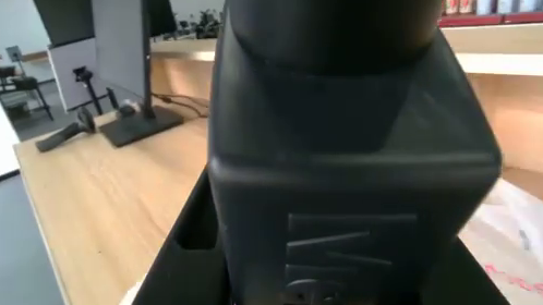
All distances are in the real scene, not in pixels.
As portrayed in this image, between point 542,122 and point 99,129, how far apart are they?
0.90 metres

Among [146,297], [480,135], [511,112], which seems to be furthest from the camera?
[511,112]

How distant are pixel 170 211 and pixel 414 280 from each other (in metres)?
0.47

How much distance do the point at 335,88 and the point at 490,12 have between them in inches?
75.75

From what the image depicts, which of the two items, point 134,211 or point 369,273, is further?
point 134,211

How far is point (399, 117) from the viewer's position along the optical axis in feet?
0.17

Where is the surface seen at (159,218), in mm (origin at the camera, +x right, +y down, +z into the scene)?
(-155, 91, 492)

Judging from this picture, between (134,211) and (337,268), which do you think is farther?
(134,211)

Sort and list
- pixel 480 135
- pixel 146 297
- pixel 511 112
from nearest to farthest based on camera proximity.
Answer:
1. pixel 480 135
2. pixel 146 297
3. pixel 511 112

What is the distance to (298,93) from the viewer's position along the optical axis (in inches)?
2.11

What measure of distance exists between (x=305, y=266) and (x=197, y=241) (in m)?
0.03

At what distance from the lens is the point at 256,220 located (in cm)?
5.4

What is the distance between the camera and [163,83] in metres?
1.15

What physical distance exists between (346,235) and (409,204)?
0.01 meters

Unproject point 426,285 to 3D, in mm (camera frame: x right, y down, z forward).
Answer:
(32, 27, 72)

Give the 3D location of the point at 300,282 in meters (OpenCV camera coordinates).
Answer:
(0.006, 0.025, 0.069)

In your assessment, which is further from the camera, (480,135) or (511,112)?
(511,112)

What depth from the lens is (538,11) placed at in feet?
4.80

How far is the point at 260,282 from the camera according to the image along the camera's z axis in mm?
69

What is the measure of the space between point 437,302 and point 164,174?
59.7 cm

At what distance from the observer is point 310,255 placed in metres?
0.06

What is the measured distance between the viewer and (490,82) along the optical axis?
43.5 cm

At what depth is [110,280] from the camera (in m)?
0.39
